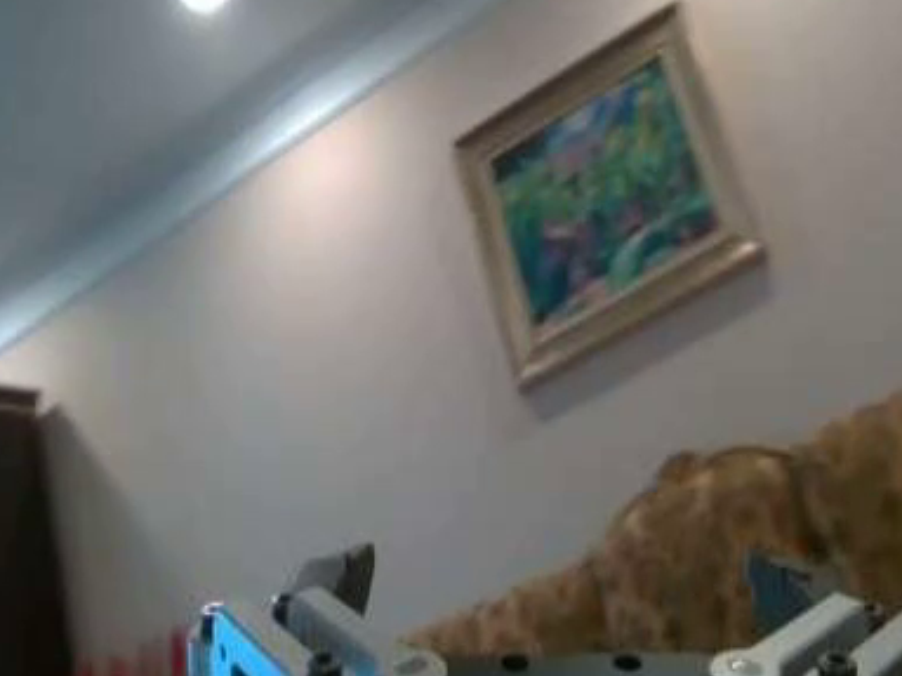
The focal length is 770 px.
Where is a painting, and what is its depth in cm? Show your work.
Position in the image: (608, 194)
Edges: (484, 261), (720, 129)
Apparent size = √((720 − 484)² + (261 − 129)²) = 270 px
Actual size ≈ 76.8 cm
Distance from the camera = focal length × actual size / apparent size = 770 × 76.8 / 270 = 219.0 cm
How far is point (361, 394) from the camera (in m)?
2.487
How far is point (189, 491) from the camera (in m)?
2.636
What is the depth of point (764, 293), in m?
2.163
